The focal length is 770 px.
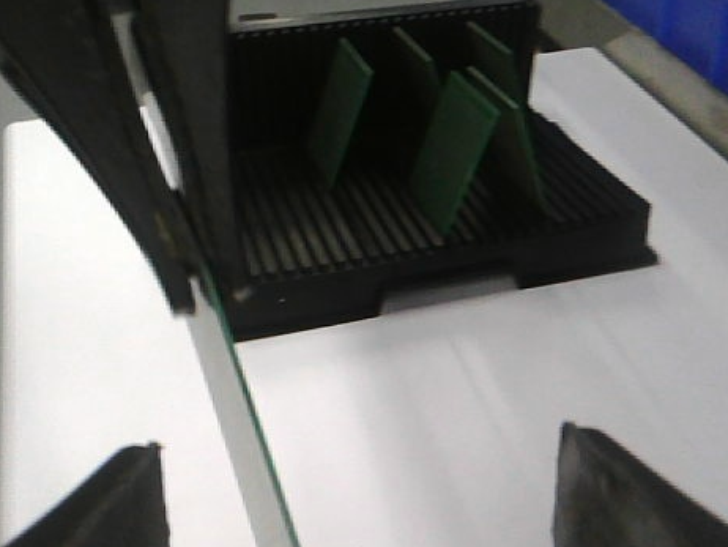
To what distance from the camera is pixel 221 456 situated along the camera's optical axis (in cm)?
36.1

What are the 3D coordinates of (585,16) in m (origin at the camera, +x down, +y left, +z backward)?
(-0.227, -0.195, -0.698)

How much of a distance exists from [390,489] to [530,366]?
108mm

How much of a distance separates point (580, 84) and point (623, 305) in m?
0.26

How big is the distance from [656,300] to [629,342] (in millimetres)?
41

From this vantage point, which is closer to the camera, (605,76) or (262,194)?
(262,194)

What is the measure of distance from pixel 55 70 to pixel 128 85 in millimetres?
13

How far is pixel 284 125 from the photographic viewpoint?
0.52 meters

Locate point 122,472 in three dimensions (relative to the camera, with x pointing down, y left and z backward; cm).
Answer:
(2.6, 3.1, -10.0)

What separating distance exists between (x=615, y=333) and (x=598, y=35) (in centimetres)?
35.6

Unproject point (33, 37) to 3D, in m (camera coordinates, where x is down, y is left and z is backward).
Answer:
(-0.043, 0.060, -0.141)

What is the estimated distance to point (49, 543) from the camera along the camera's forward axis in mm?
84

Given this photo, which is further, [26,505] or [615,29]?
[615,29]

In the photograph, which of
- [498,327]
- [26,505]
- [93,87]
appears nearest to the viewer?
[93,87]

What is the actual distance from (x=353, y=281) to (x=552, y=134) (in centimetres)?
20.1

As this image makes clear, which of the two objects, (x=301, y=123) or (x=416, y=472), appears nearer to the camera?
(x=416, y=472)

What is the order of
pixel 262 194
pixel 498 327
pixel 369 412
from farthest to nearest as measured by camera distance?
pixel 262 194 → pixel 498 327 → pixel 369 412

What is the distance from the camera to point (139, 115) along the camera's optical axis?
0.492 ft

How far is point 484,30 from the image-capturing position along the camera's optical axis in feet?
1.73

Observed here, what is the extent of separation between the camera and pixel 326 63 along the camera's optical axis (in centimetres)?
50.0

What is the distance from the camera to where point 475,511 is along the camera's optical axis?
1.137ft

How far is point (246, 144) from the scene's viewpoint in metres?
0.52

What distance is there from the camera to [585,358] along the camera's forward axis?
41.8cm
